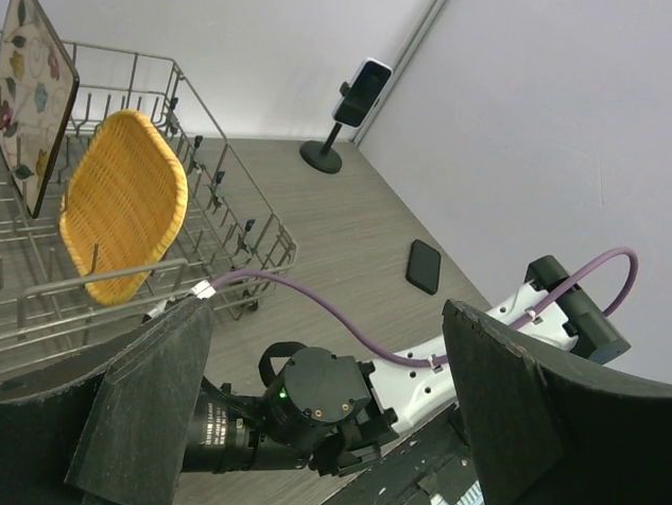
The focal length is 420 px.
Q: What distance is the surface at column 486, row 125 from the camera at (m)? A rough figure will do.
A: 0.95 metres
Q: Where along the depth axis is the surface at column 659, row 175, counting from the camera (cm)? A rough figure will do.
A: 73 centimetres
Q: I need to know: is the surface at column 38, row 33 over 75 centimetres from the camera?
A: No
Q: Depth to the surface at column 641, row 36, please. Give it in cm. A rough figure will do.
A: 72 centimetres
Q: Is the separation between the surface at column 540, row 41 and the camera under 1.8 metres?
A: Yes
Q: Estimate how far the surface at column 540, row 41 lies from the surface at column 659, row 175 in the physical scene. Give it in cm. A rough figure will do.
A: 35 centimetres
